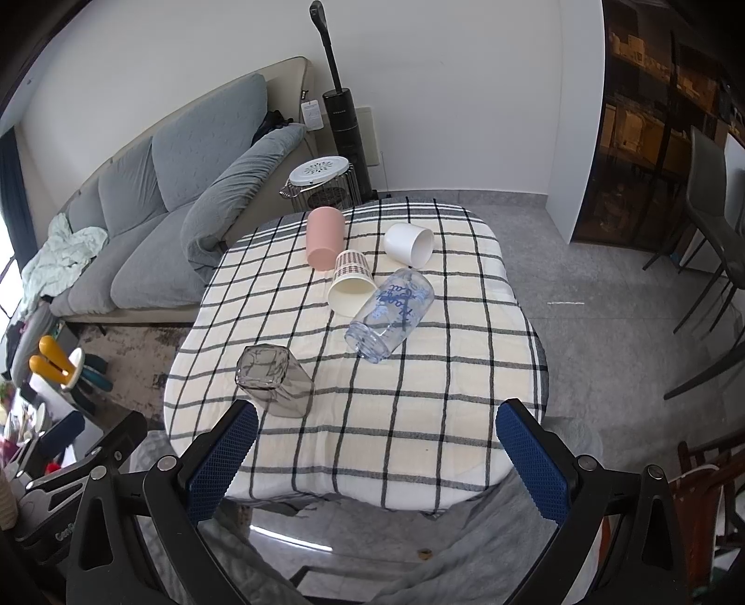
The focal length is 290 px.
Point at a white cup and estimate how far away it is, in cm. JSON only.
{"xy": [407, 242], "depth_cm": 42.3}
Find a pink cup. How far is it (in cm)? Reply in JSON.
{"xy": [324, 234], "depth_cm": 46.7}
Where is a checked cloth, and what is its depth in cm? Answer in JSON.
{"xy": [402, 431], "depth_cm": 31.2}
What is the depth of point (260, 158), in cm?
70.9
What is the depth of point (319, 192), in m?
0.73
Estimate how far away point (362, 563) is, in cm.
55.3
